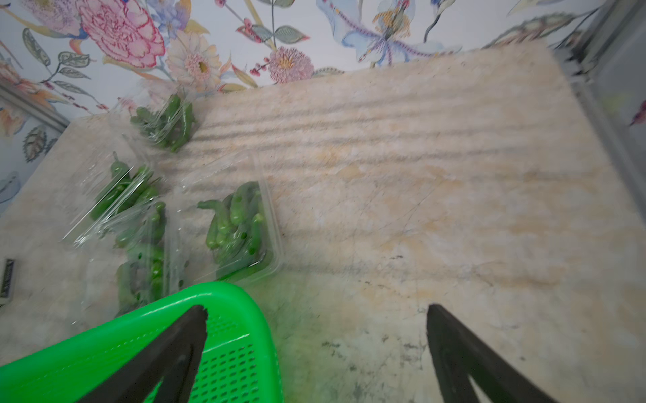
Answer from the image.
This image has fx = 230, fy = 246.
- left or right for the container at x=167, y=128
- With respect to the fingers, the container at x=167, y=128 is located on the left.
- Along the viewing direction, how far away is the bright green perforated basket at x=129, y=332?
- The estimated depth of the bright green perforated basket from the camera is 0.216 m.
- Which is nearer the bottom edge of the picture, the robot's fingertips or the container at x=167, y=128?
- The robot's fingertips are closer to the bottom edge than the container at x=167, y=128.
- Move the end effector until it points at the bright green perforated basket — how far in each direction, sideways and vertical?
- The alignment correction needed for the bright green perforated basket in the tool frame is 0.179 m left and 0.120 m down.
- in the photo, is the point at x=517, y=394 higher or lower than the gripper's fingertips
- The point at x=517, y=394 is lower in the photo.
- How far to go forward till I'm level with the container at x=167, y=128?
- The gripper's remaining advance to be level with the container at x=167, y=128 is 0.354 m.
